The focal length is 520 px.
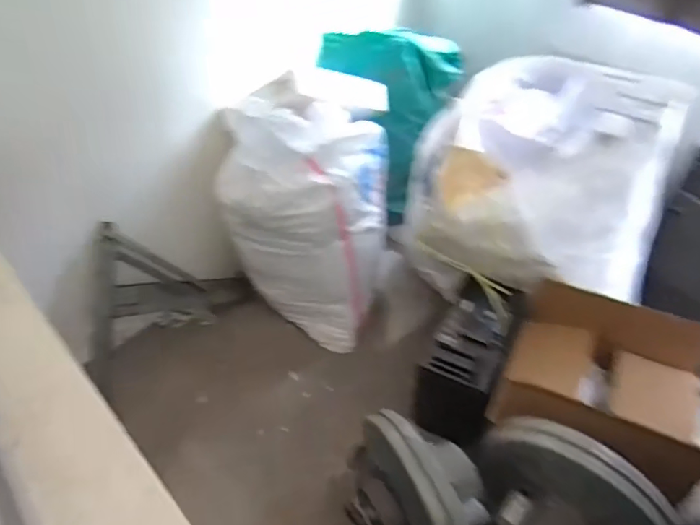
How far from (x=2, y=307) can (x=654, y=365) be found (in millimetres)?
1402

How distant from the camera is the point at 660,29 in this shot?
133.8 centimetres

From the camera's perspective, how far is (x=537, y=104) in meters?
1.64

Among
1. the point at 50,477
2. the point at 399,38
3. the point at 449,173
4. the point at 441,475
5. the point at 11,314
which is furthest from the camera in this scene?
the point at 399,38

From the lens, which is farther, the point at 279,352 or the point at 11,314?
the point at 279,352

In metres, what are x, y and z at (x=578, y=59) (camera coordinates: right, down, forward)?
(0.644, -0.574, 1.569)

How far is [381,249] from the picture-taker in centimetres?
167.2

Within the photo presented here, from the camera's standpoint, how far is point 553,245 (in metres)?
1.52

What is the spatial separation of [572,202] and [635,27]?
44.3 centimetres

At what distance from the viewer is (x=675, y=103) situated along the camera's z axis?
55.11 inches

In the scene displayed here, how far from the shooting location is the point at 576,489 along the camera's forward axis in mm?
1003

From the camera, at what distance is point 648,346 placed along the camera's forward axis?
132.2cm

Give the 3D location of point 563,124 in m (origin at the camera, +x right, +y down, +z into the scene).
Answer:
(0.622, -0.404, 1.617)

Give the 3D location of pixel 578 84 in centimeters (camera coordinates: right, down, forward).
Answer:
(63.2, -49.5, 154.2)

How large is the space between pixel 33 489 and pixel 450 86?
1481 mm

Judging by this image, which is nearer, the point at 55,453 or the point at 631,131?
the point at 55,453

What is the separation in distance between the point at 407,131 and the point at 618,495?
112.4cm

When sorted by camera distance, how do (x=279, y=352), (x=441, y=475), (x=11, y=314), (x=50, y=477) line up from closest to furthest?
(x=50, y=477) < (x=11, y=314) < (x=441, y=475) < (x=279, y=352)

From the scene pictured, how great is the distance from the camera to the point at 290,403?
1.63 meters

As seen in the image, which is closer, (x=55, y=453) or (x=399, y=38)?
(x=55, y=453)

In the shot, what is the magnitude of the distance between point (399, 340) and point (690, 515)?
83.1 centimetres

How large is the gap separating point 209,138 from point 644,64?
1175mm

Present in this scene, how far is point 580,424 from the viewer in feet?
3.65
